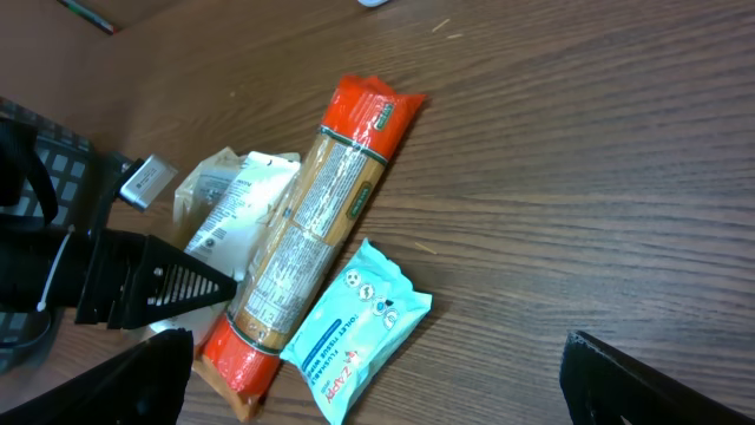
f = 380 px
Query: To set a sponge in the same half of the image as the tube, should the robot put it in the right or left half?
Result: left
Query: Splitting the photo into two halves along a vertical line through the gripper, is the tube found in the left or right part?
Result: left
